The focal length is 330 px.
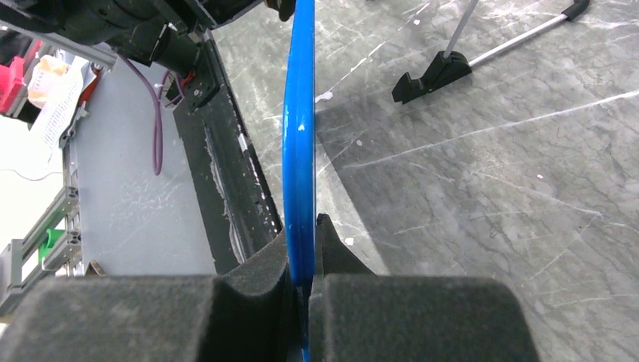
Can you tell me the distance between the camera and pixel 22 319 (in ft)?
0.101

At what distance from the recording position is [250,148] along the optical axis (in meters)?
0.458

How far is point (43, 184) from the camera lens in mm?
2429

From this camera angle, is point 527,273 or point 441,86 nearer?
point 527,273

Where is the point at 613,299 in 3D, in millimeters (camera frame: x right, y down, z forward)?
(199, 82, 223)

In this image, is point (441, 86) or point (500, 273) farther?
point (441, 86)

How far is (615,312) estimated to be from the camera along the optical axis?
8.73 inches

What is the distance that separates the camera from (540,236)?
253 millimetres

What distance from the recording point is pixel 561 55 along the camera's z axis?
268mm

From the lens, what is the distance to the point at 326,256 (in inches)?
3.60

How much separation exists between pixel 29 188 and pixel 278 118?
114.01 inches

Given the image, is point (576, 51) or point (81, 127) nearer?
point (576, 51)

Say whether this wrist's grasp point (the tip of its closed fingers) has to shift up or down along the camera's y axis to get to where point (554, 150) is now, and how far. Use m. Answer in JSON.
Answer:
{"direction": "up", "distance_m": 0.042}

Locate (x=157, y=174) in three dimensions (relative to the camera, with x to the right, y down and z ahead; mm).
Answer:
(-298, -9, 577)

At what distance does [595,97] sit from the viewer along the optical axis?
250mm

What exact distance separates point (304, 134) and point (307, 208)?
1.6 cm

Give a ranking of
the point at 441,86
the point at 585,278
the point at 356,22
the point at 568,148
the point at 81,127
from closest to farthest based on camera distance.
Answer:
1. the point at 585,278
2. the point at 568,148
3. the point at 441,86
4. the point at 356,22
5. the point at 81,127

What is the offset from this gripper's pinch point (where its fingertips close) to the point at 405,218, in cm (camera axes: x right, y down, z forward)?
(8.3, 1.9, 16.6)

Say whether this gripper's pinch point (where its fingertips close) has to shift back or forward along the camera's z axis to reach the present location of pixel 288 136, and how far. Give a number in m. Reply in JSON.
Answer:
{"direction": "back", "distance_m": 0.078}

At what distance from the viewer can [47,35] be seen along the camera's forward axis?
0.681m

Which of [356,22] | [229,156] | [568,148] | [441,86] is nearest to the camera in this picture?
[568,148]

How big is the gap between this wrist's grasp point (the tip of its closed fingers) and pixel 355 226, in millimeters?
200

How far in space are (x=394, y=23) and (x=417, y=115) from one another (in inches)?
4.59

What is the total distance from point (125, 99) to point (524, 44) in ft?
2.450

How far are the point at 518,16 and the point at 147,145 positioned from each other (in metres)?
0.611

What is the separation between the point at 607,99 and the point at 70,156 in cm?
104.9

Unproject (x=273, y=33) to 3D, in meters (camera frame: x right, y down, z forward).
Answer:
(-0.077, -0.213, 0.477)
